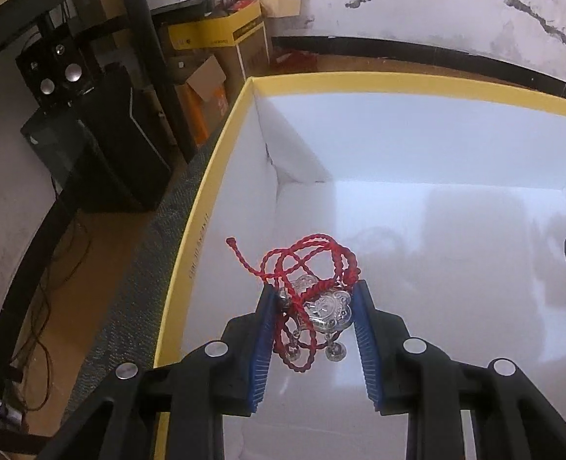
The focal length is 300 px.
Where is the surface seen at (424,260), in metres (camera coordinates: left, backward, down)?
(-0.104, -0.204, 0.023)

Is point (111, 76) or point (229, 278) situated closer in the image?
point (229, 278)

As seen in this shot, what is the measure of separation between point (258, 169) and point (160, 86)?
597 mm

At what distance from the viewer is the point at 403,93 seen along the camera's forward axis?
17.2cm

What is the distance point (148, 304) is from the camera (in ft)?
0.722

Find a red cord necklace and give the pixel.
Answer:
[306, 262]

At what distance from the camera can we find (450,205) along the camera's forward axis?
0.738 ft

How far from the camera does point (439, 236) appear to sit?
8.35 inches

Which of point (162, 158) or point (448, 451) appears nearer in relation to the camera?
point (448, 451)

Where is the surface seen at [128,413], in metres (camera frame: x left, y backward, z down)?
(0.039, -0.056, 0.045)

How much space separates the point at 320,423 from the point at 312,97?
0.209m

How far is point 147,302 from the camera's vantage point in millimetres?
221

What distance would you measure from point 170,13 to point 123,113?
0.363 metres

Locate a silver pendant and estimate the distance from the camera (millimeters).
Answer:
(326, 310), 113 millimeters

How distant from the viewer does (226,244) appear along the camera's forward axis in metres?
0.153

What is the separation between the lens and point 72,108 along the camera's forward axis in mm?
547

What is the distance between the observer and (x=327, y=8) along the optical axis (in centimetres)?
112.0

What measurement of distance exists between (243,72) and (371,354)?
1.164 metres
